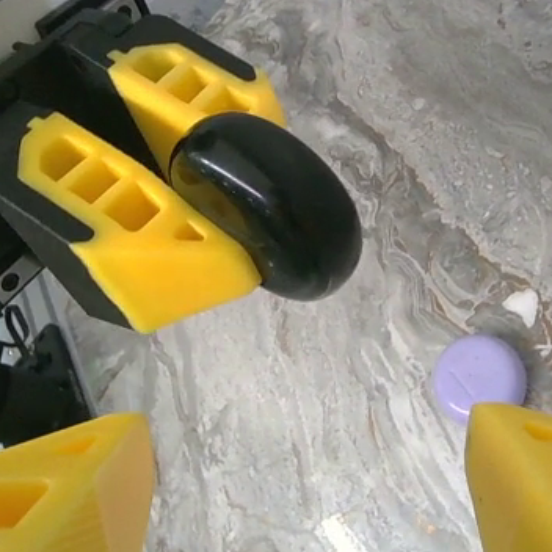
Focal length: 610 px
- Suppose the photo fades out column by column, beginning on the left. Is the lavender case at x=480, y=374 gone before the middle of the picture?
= no
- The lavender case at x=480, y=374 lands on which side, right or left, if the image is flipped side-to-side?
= left
